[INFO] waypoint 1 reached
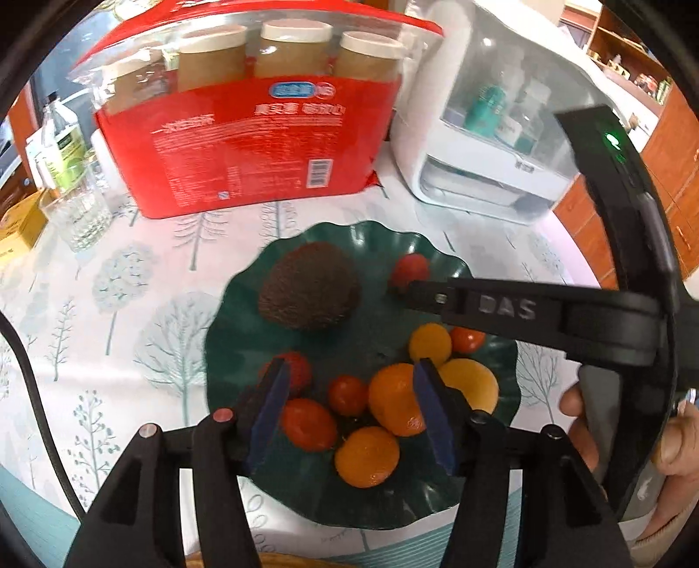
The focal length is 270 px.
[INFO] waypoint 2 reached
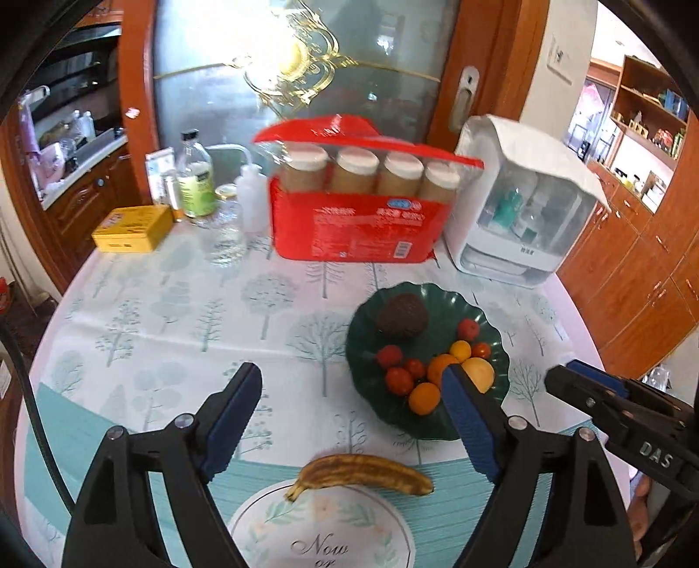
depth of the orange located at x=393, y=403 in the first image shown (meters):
0.145
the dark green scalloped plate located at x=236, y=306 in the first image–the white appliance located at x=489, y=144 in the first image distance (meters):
0.283
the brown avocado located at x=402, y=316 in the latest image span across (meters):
0.069
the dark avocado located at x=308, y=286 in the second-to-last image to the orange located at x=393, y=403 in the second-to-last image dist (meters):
0.087
